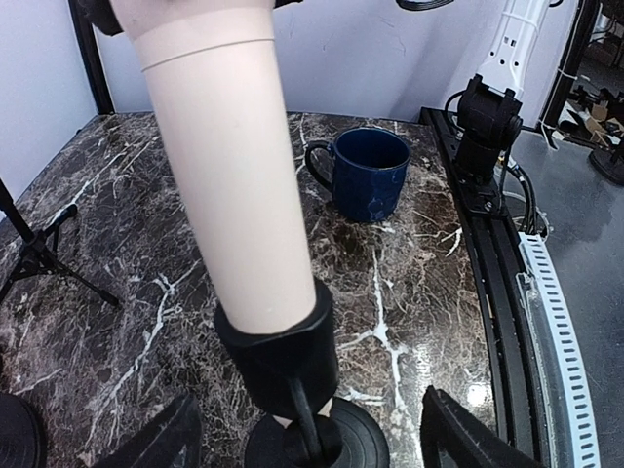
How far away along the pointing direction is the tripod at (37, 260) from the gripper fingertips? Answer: That'd be 0.185 meters.
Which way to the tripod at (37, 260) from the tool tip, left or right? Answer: That's left.
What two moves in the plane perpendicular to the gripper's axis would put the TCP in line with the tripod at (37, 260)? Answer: You'd move 0.295 meters left and 0.054 meters down.
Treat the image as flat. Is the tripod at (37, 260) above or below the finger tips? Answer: The tripod at (37, 260) appears above the finger tips in the image.
